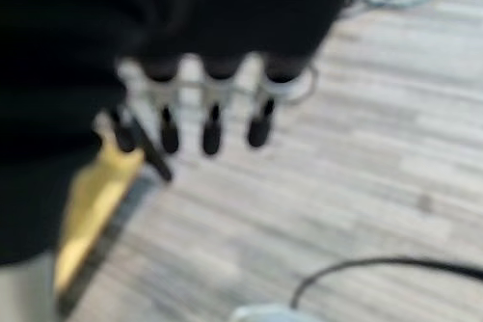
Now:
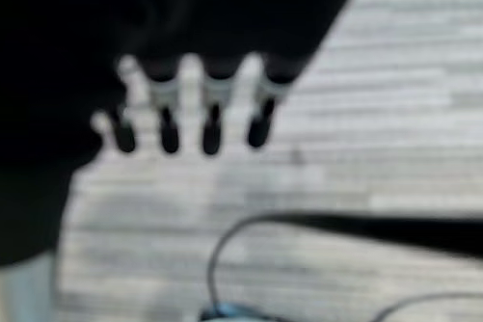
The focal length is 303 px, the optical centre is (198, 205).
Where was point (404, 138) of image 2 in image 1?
out of view
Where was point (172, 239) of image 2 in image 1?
[264, 235]
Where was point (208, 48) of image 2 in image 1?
on the gripper
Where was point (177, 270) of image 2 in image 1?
[260, 265]
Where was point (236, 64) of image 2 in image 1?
on the gripper
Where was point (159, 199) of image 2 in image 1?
[264, 194]
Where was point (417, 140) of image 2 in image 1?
out of view
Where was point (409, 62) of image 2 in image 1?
out of view
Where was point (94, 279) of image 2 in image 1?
[182, 242]
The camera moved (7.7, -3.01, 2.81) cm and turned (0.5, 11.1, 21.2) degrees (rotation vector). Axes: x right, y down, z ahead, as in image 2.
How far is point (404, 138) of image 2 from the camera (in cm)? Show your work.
Same point in image 1: out of view, so can't triangulate
Estimated depth ≈ 56.3 cm
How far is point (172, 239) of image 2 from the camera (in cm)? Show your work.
Same point in image 1: (264, 235)
Lens distortion: small
Without the rotation = (264, 235) rotated by (-0.5, -11.1, -21.2) degrees = (212, 222)
Disparity in x = 212 - 172 = 40 px
Pixels from centre = 212 - 198 = 14 px
Depth = (focal length × move right - pixels from centre × move ahead) / disparity = (303 × 7.7 - 14 × 2.81) / 40 = (2333.1 - 39.34) / 40 = 2293.76 / 40 = 57.3 cm
